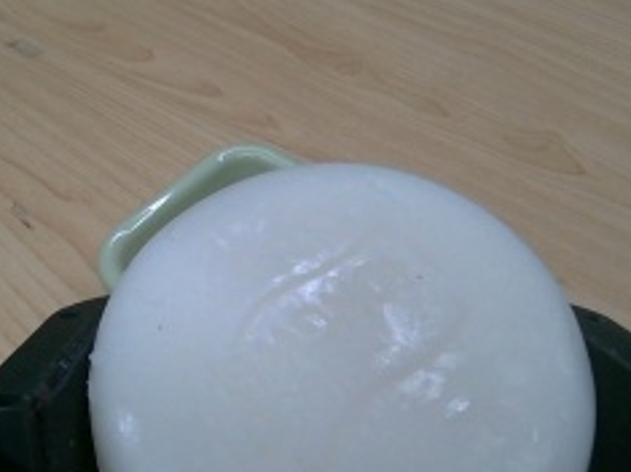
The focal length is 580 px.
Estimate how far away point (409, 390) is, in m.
0.071
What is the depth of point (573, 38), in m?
0.313
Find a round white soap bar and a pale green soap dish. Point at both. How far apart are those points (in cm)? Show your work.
Round white soap bar: pixel (342, 387), depth ≈ 7.1 cm
Pale green soap dish: pixel (248, 159), depth ≈ 22.3 cm
Difference across the image ≈ 7.1 cm
Depth difference = 22.3 − 7.1 = 15.2 cm
Distance = √(difference across the image² + depth difference²) = √(7.1² + 15.2²) = 16.8 cm
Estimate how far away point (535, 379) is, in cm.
7.2
